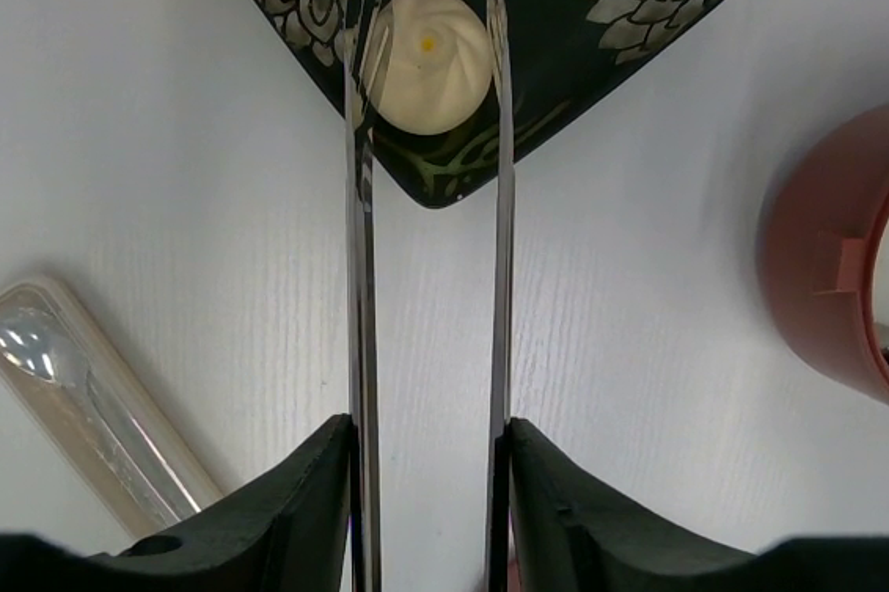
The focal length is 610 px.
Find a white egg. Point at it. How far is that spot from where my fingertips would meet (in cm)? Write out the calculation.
Where the fingertips would meet: at (434, 435), depth ≈ 14.9 cm
White egg: at (437, 76), depth ≈ 25.7 cm
Ahead = object depth - fingertip depth = 25.7 - 14.9 = 10.8 cm
Right of the fingertips ≈ 0.0 cm
Down from the fingertips ≈ -13.7 cm
Total distance = sqrt(ahead^2 + right^2 + down^2) = sqrt(10.8^2 + 0.0^2 + (-13.7)^2) = 17.4 cm
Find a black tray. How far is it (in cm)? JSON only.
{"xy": [585, 29], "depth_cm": 28.0}
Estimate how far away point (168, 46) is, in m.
0.286
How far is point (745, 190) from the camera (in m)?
0.311
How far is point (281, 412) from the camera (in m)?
0.333
